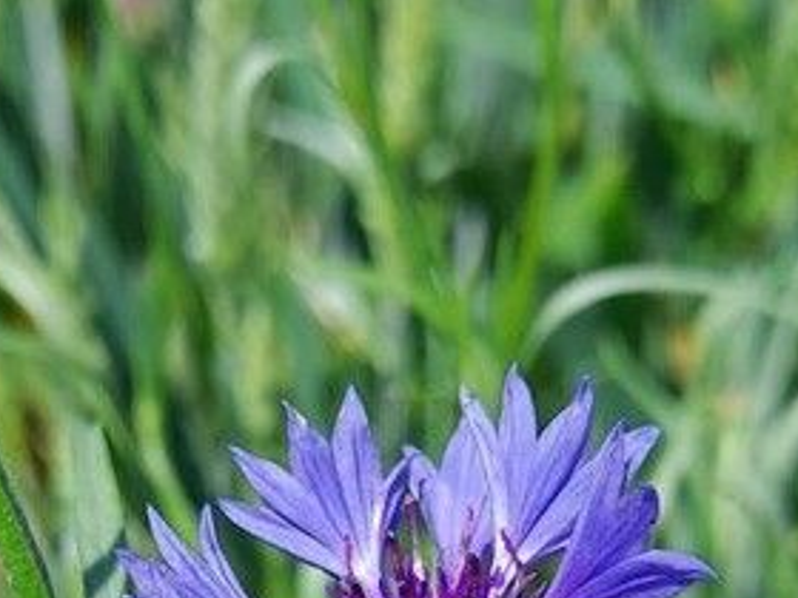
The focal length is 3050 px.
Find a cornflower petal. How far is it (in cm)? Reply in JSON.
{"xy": [323, 496], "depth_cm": 21.2}
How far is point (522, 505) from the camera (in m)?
0.21
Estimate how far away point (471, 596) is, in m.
0.21
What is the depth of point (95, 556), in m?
0.21
